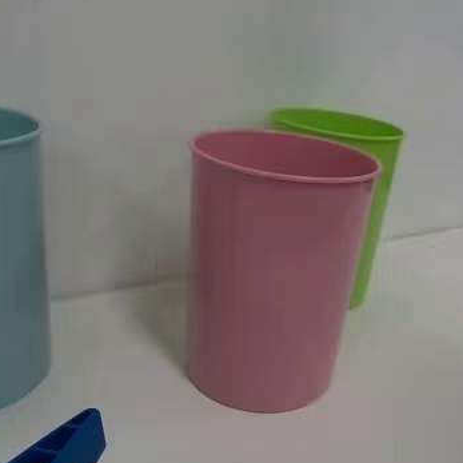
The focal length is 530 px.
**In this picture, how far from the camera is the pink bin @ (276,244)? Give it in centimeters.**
Close to 39.5cm.

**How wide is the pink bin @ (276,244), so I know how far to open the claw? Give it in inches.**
Somewhere near 5.5in.

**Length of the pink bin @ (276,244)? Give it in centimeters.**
Probably 26.7cm.

